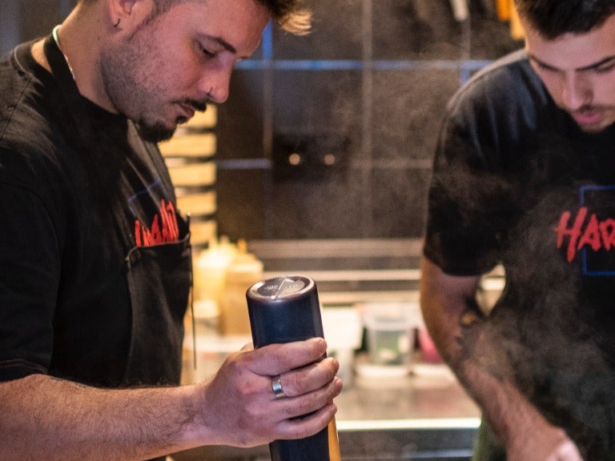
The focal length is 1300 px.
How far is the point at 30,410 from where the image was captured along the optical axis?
1.63 m

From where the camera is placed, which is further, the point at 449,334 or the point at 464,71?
the point at 464,71

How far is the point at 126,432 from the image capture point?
1605 mm

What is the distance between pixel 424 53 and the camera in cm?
360

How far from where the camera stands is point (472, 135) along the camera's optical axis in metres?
2.52

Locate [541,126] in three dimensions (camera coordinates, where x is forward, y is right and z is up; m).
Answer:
(2.46, 0.45, 0.20)

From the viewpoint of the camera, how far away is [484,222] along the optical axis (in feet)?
8.31

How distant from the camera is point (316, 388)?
1437mm

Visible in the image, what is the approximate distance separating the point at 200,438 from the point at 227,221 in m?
2.12

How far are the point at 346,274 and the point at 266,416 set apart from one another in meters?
2.11

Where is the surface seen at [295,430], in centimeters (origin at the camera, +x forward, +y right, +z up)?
(145, -1, -22)

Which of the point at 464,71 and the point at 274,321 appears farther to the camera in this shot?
the point at 464,71

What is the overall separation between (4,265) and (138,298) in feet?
1.02

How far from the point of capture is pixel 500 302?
8.61ft

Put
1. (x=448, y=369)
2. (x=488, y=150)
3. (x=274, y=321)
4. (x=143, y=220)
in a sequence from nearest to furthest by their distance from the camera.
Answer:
1. (x=274, y=321)
2. (x=143, y=220)
3. (x=488, y=150)
4. (x=448, y=369)

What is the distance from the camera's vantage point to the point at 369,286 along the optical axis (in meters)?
3.53

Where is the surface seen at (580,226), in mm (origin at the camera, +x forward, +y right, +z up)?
(2424, 514, 8)

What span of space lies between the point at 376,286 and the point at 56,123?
1785 millimetres

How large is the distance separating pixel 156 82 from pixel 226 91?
0.10 meters

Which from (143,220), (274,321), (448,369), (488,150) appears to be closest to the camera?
(274,321)

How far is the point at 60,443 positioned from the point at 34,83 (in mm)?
529

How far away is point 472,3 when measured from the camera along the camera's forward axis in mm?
3578
